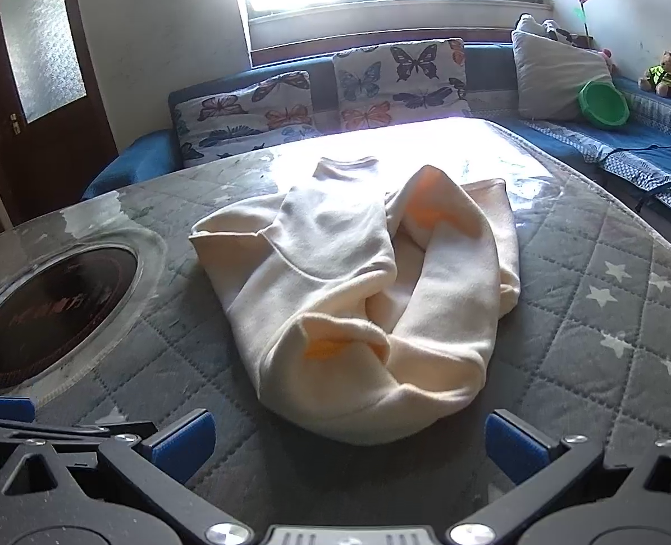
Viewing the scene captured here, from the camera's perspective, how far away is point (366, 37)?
6.812 feet

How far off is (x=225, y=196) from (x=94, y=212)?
0.848 feet

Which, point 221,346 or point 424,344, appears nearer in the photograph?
point 424,344

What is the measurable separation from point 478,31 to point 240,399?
2.68 meters

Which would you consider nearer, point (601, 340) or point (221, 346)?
point (601, 340)

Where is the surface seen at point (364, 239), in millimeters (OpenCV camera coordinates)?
(18, -20, 254)

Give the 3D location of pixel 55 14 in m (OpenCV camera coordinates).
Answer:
(-1.630, -1.555, 1.669)

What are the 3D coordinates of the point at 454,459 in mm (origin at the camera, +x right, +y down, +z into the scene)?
(52, 82, 164)

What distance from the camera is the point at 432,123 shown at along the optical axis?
63.0 cm

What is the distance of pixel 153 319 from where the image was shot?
30.2cm

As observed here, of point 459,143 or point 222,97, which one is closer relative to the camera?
point 459,143

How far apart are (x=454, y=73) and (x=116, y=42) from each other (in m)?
1.64

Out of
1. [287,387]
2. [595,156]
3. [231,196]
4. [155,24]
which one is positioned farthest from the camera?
[155,24]

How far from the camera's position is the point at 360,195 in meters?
0.33

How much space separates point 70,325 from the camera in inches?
12.51

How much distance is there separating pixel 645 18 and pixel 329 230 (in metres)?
2.49

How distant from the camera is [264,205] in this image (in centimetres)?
33.7

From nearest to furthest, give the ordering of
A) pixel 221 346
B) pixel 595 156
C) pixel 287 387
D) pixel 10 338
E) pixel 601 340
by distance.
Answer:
pixel 287 387
pixel 601 340
pixel 221 346
pixel 10 338
pixel 595 156

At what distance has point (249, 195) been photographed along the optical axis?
0.48 m

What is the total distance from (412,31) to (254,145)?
1312 mm

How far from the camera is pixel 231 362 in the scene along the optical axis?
9.67 inches

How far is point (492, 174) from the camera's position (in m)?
0.43

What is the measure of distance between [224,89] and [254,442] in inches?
74.57
